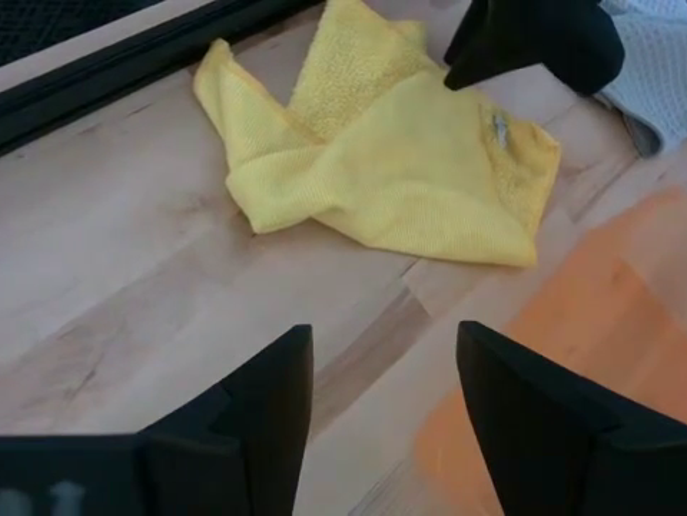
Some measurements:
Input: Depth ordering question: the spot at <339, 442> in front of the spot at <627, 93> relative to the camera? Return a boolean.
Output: True
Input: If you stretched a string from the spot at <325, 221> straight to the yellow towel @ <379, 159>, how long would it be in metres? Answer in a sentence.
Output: The distance of the spot at <325, 221> from the yellow towel @ <379, 159> is about 0.055 m.
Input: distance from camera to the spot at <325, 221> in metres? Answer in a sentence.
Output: From the viewpoint of this photo, the spot at <325, 221> is 0.277 m away.
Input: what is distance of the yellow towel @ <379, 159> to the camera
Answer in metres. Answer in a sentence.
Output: The range from the camera to the yellow towel @ <379, 159> is 0.293 m.
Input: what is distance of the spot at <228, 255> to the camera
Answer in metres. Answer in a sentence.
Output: Along the camera's viewing axis, the spot at <228, 255> is 0.270 m out.
